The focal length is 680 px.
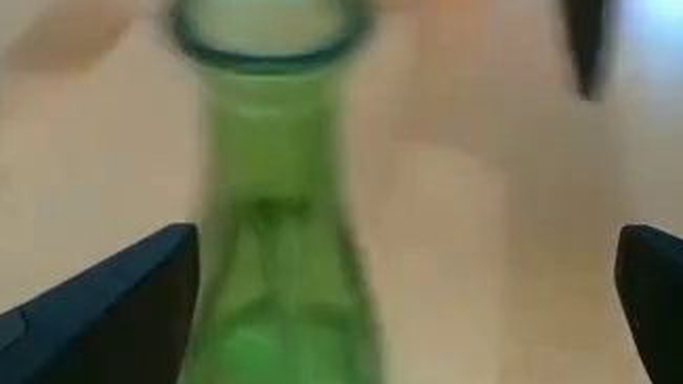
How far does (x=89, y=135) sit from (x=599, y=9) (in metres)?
0.198

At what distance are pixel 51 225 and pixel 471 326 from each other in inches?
5.83

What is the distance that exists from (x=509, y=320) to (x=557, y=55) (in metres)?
0.162

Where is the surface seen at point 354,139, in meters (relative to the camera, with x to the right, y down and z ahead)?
(0.005, -0.022, 0.281)

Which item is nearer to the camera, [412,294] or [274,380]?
[274,380]

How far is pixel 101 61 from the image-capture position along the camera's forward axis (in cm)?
31.0

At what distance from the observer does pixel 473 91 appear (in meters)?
0.308

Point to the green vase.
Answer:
(274, 231)

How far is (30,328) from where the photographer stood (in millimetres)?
71

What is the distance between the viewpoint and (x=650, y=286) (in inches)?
3.86

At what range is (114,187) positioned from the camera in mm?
255

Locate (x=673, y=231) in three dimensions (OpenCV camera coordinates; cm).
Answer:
(12.4, 1.5, 25.5)

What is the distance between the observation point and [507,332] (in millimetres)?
221

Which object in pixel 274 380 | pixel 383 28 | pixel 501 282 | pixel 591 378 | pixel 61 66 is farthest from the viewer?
pixel 383 28

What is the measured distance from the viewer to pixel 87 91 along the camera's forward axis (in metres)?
0.293

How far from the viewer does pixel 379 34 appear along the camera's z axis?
33.5 cm

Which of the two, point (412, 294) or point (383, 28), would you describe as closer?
point (412, 294)

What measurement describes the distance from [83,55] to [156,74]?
0.127 feet
